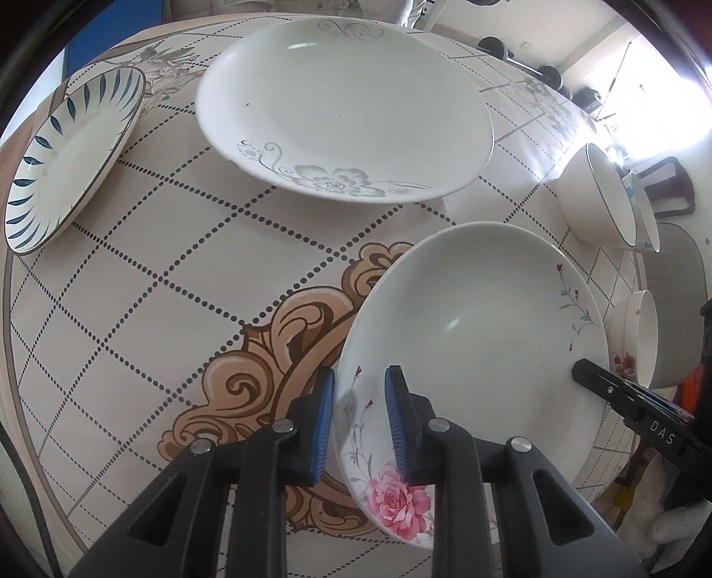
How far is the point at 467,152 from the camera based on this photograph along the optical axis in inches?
6.21

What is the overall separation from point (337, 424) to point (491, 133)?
210mm

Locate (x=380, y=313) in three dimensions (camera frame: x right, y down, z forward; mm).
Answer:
(11, 5, 131)

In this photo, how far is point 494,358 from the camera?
160 millimetres

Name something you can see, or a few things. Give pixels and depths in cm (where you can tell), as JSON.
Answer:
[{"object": "rose plate", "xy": [472, 338], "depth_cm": 15.8}, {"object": "tablecloth", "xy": [156, 267], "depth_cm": 12.8}, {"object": "grey-flower plate", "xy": [343, 111], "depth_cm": 16.4}, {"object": "blue-leaf plate", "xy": [67, 156]}]

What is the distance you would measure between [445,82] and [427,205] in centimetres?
13.3

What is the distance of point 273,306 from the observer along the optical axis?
5.63 inches

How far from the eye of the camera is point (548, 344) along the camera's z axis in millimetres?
165

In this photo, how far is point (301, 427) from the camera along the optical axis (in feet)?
0.256

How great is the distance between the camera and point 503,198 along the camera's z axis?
190 millimetres

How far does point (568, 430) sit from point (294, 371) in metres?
0.205

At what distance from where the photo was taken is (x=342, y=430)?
115 millimetres

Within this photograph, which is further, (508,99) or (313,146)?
(508,99)

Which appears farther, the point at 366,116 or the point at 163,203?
the point at 366,116

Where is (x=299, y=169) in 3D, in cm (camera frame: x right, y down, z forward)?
(-3.4, -7.6, 14.1)

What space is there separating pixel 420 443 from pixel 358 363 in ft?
0.201

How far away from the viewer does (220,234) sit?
139 mm

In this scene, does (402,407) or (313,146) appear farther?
(313,146)
